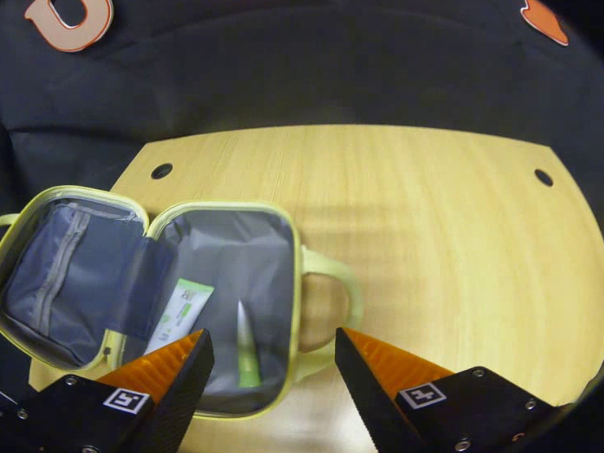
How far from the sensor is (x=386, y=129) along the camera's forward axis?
1.767 ft

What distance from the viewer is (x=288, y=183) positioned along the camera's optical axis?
0.460m

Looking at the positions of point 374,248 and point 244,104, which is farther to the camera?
point 244,104

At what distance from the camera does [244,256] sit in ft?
1.175

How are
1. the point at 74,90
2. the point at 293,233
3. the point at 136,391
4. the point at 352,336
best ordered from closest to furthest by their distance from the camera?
the point at 136,391
the point at 352,336
the point at 293,233
the point at 74,90

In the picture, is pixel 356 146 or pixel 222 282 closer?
pixel 222 282

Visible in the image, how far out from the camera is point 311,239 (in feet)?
1.268

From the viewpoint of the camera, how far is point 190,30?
0.297 m

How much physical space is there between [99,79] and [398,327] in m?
0.750

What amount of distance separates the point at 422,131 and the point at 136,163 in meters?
0.713

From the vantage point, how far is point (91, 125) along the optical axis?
47.6cm

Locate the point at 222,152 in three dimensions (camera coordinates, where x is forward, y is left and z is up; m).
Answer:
(0.540, 0.172, 0.185)

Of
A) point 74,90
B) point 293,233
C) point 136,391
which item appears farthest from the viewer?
point 74,90

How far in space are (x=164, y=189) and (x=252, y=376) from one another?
43.5cm

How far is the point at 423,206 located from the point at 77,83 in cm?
77.9

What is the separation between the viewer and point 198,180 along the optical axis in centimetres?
48.9

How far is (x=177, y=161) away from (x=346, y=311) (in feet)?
1.650

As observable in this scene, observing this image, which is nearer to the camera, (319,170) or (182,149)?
(319,170)

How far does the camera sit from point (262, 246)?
0.363m

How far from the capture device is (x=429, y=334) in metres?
0.281

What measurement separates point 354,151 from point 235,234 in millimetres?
302

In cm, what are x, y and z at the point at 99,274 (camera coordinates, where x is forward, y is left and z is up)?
(31.6, 31.3, -8.9)

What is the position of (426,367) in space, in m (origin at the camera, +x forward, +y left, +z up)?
(0.093, -0.059, -0.071)
